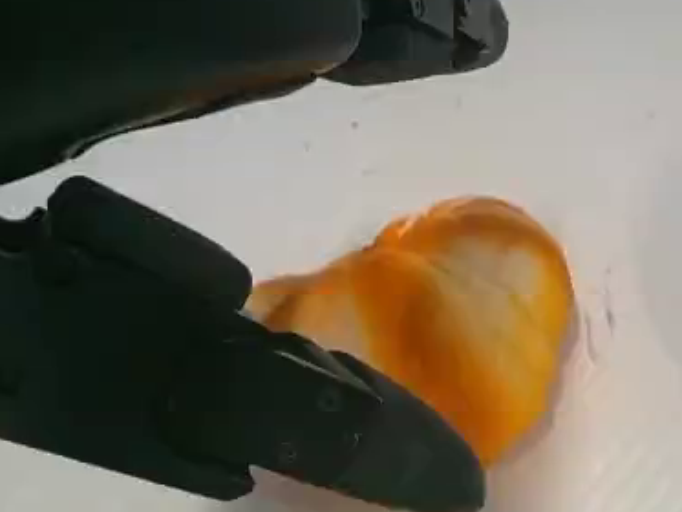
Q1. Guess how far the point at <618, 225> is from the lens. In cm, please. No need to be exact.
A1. 26 cm

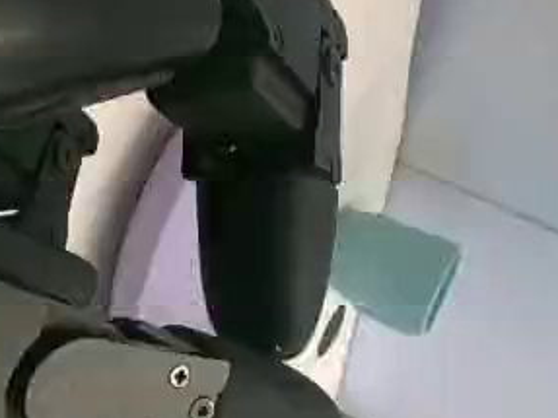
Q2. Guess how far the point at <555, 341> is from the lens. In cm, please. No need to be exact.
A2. 74 cm

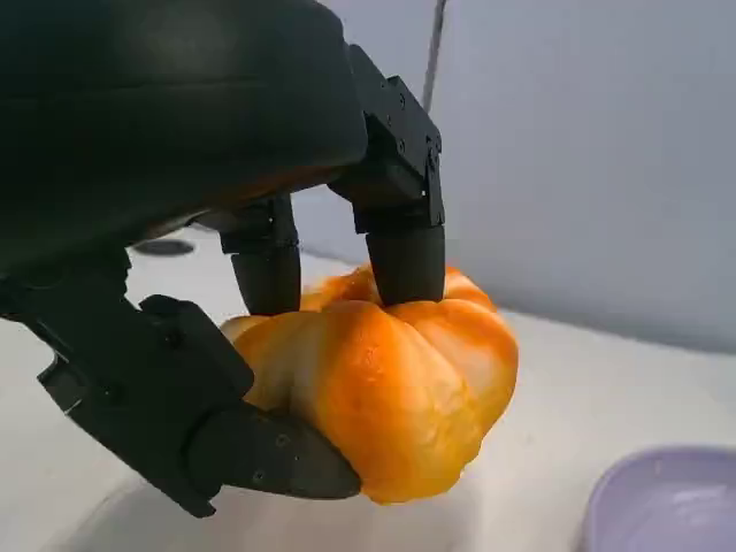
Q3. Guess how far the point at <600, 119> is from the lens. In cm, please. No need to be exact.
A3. 39 cm

